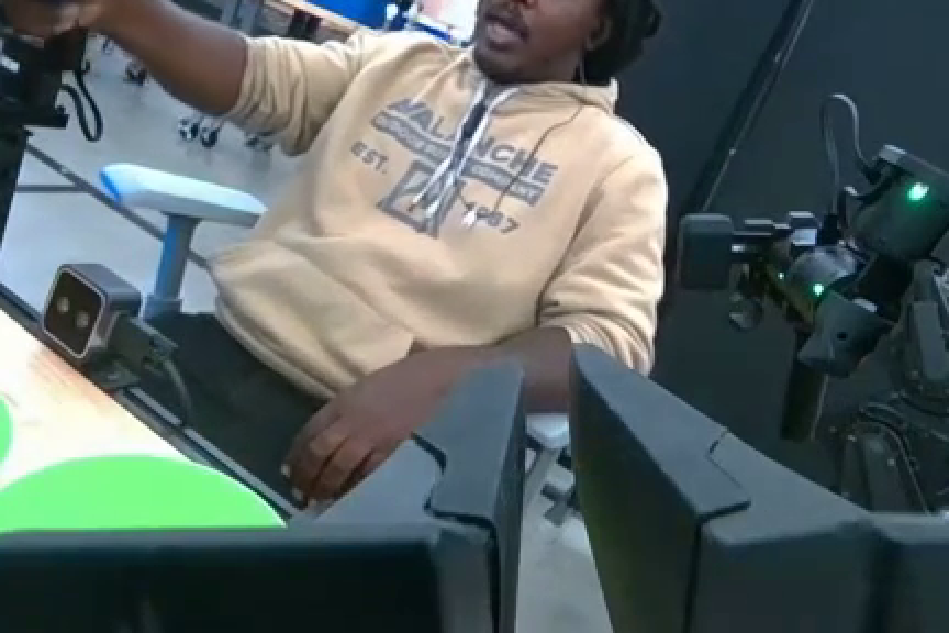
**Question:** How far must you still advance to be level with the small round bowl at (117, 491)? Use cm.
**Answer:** 15.4 centimeters.

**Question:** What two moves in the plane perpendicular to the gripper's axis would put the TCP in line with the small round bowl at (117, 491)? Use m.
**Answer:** Left 0.164 meters and down 0.150 meters.

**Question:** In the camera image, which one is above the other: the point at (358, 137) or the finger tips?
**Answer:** The point at (358, 137).

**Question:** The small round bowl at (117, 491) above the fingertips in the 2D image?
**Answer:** No.

